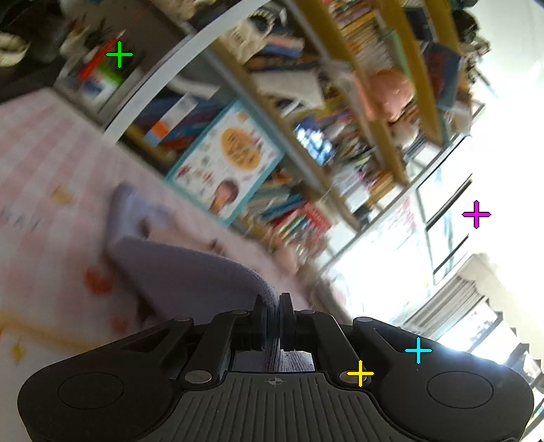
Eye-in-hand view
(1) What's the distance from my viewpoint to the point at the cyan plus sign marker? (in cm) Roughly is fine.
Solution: approx. 7 cm
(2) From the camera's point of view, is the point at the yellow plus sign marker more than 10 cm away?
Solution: no
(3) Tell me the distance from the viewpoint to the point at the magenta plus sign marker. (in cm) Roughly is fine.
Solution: approx. 229 cm
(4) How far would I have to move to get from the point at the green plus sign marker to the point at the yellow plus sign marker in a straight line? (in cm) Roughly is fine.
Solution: approx. 83 cm
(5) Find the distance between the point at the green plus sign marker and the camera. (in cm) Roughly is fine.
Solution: approx. 54 cm
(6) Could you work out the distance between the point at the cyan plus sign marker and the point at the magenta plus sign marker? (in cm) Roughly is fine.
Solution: approx. 314 cm
